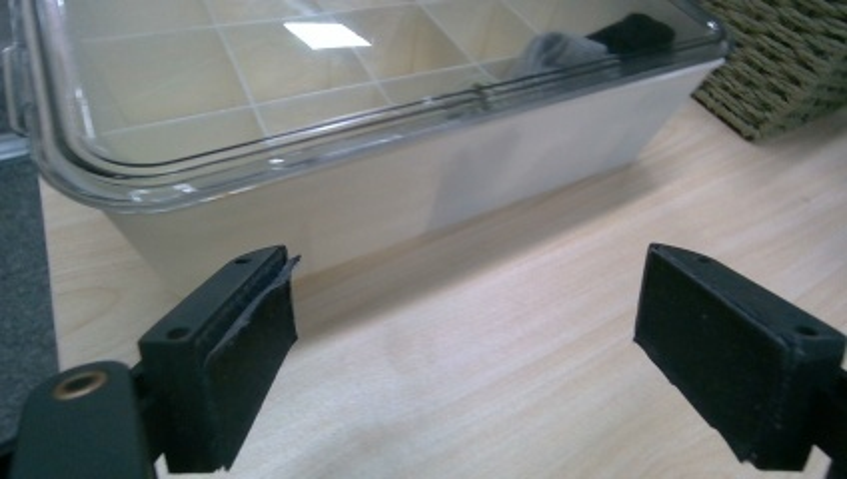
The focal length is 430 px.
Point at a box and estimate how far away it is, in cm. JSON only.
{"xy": [322, 124], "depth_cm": 13.8}
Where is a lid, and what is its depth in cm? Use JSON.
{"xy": [200, 96], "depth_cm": 23.4}
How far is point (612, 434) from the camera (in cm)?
17.1
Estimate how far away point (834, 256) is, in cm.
25.5
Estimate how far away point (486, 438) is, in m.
0.164
